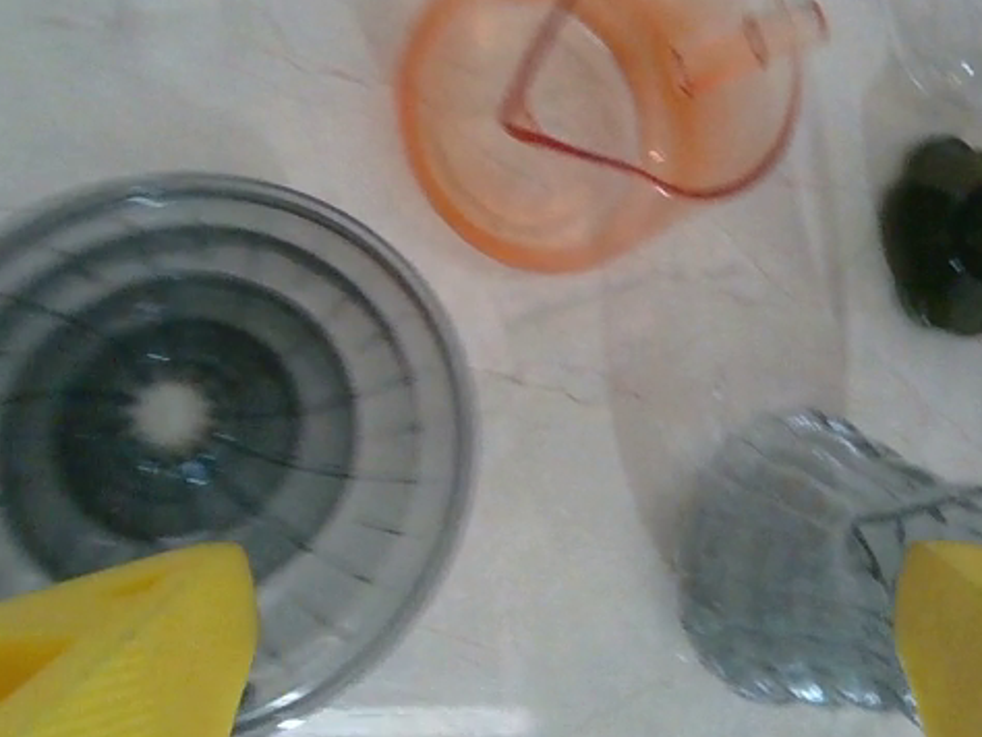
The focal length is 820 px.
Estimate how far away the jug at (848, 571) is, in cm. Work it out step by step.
Physical span ≈ 8.9 cm
Edge pixels: (791, 701), (898, 458)
Apparent span = √((898 − 791)² + (701 − 458)²) = 266 px
Distance from the camera = focal length × physical span / apparent span = 820 × 8.9 / 266 = 27.4 cm
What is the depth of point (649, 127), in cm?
29.8
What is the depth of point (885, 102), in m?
0.375
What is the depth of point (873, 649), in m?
0.231
